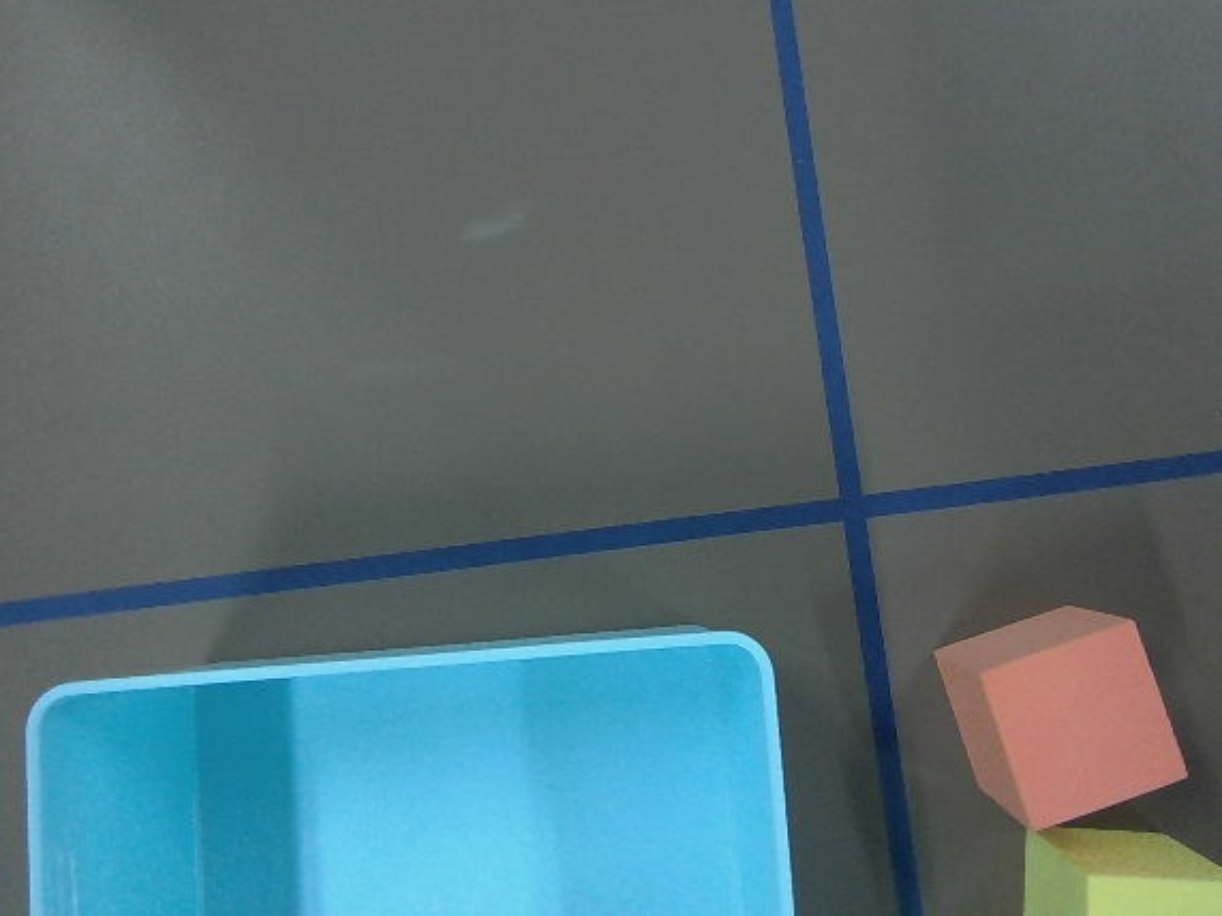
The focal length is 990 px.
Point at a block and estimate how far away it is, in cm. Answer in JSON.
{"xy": [1058, 703], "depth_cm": 36.7}
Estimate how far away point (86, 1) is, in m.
0.448
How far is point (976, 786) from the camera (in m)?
0.420
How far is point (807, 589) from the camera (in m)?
0.427
